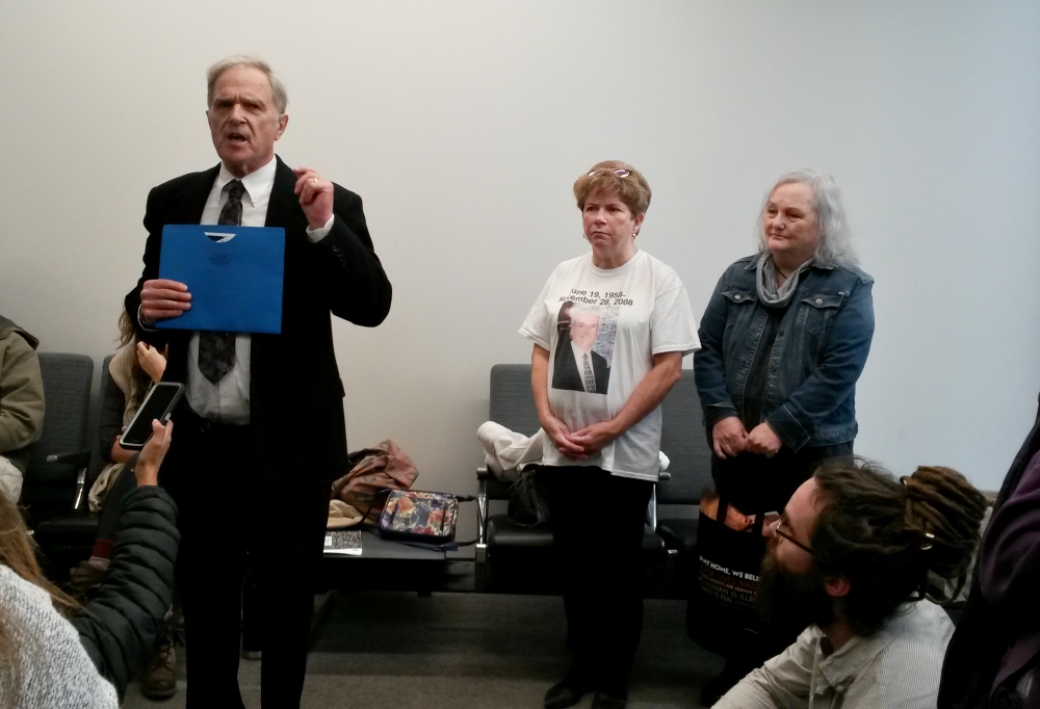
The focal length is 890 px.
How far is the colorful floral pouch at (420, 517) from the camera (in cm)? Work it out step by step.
Edge pixels: (381, 513), (457, 520)
Real size ~ 27.3 cm
Size in the image = sqrt((457 - 381)**2 + (520 - 513)**2) = 76 px
Depth = focal length * real size / size in the image = 890 * 27.3 / 76 = 319.7 cm
